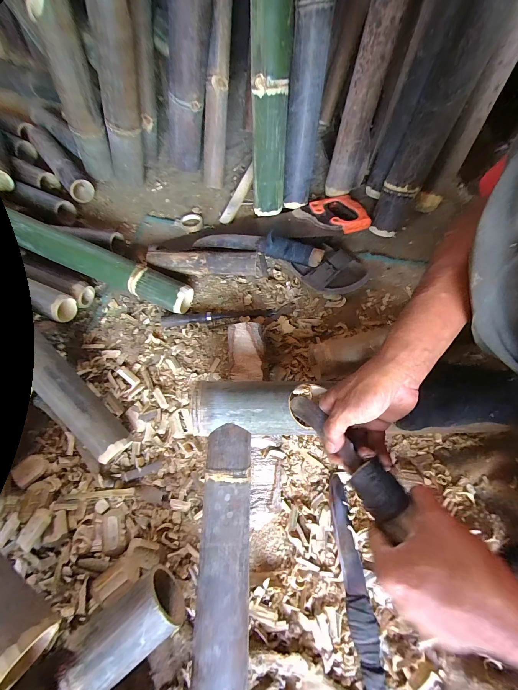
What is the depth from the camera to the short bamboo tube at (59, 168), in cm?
74.4
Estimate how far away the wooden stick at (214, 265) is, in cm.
60.4
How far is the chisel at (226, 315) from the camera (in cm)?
57.7
